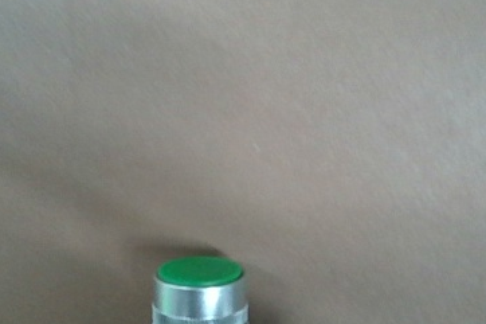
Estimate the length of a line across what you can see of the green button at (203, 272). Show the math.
Actual span ≈ 2.4 cm
Edges: (157, 272), (242, 272)
Span in the image = 242 − 157 = 85 px
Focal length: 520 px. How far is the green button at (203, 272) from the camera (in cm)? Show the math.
Depth = focal length × actual span ÷ span in the image = 520 × 2.4 ÷ 85 = 14.7 cm
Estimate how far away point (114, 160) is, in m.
0.16
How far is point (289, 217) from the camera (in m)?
0.16
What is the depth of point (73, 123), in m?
0.15
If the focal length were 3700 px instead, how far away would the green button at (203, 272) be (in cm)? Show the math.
Depth = focal length × actual span ÷ span in the image = 3700 × 2.4 ÷ 85 = 104.5 cm
